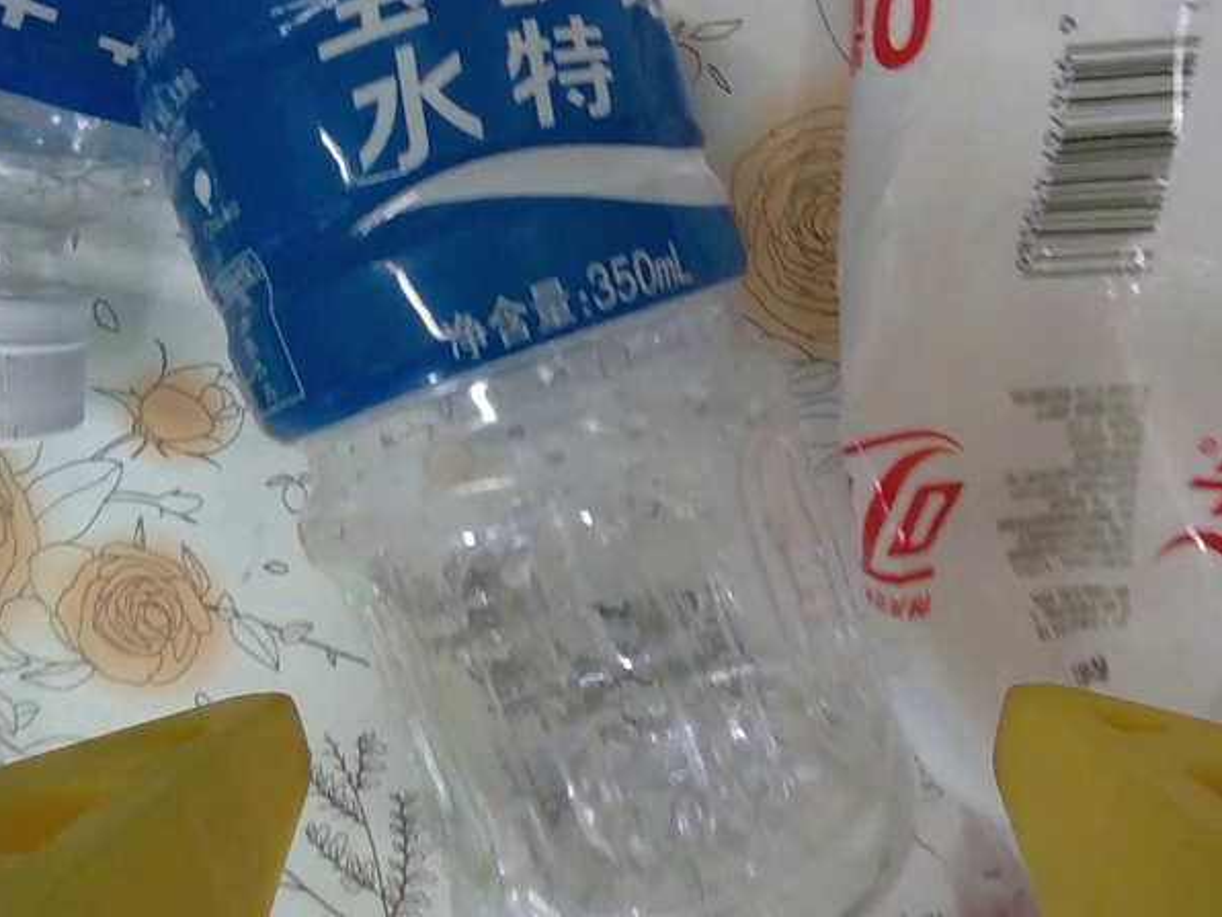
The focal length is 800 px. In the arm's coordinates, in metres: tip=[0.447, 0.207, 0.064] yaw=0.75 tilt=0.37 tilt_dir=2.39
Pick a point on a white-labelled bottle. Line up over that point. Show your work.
White-labelled bottle: at (1067, 343)
Where the gripper would land: (656, 608)
Error right in the image ≈ 0.059 m
Error up in the image ≈ 0.045 m
Image right, in the arm's axes = (cos(yaw), sin(yaw)) = (cos(0.75), sin(0.75)) = (0.732, 0.682)
Image up, in the arm's axes = (-sin(yaw), cos(yaw)) = (-0.682, 0.732)
Move = error right × image right + error up × image up = 0.059 × (0.732, 0.682) + 0.045 × (-0.682, 0.732) = (0.012, 0.073) m
Goal = tip + move = (0.447, 0.207) + (0.012, 0.073) = (0.459, 0.280) m
Distance to move = √(0.012² + 0.073²) = 0.074 m
Lined up already (within 0.02 m)? 0.074 ≥ 0.02, so no
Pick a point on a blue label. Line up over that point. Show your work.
Blue label: at (472, 200)
Where the gripper would land: (656, 608)
Error right in the image ≈ -0.015 m
Error up in the image ≈ 0.057 m
Image right, in the arm's axes = (cos(yaw), sin(yaw)) = (cos(0.75), sin(0.75)) = (0.732, 0.682)
Image up, in the arm's axes = (-sin(yaw), cos(yaw)) = (-0.682, 0.732)
Move = error right × image right + error up × image up = -0.015 × (0.732, 0.682) + 0.057 × (-0.682, 0.732) = (-0.050, 0.031) m
Goal = tip + move = (0.447, 0.207) + (-0.050, 0.031) = (0.397, 0.238) m
Distance to move = √((-0.050)² + 0.031²) = 0.059 m
Lined up already (within 0.02 m)? 0.059 ≥ 0.02, so no
